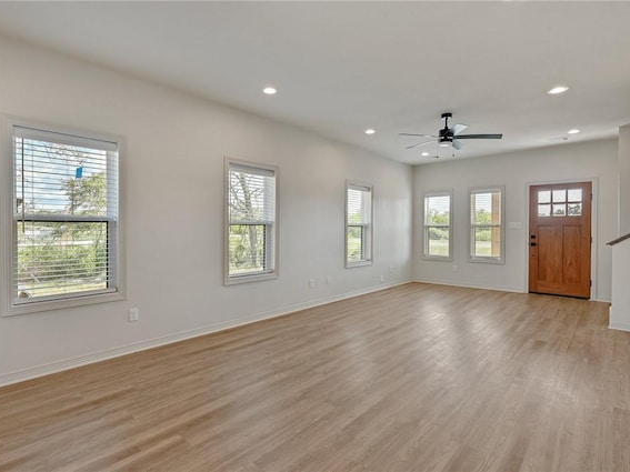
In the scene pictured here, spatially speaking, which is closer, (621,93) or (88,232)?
(88,232)

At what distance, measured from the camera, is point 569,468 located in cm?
193

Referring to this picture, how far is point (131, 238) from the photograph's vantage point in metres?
3.66

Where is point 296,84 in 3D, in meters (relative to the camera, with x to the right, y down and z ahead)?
(-0.21, -1.67, 3.89)

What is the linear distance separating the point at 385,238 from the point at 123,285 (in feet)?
17.8

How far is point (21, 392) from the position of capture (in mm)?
2764

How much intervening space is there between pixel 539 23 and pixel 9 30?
165 inches

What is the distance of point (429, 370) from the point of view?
3.24 m

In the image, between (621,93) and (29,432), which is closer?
(29,432)

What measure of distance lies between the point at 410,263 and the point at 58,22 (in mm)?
7760

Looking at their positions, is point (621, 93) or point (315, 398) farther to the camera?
point (621, 93)

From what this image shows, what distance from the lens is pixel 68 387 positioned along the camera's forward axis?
2867 millimetres

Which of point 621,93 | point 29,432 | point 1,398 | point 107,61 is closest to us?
point 29,432

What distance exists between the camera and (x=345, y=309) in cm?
570

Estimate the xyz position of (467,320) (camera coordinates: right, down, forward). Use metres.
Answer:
(2.16, 1.20, 5.03)

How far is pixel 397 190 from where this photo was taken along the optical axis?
26.7ft

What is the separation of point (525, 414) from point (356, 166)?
5132mm

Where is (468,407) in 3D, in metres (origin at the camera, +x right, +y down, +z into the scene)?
(1.12, 1.25, 2.58)

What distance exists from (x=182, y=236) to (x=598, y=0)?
4.21 meters

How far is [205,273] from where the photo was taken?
4.32m

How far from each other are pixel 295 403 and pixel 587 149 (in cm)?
699

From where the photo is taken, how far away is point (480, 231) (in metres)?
7.77

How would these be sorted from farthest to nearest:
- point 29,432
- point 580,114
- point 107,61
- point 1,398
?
point 580,114, point 107,61, point 1,398, point 29,432
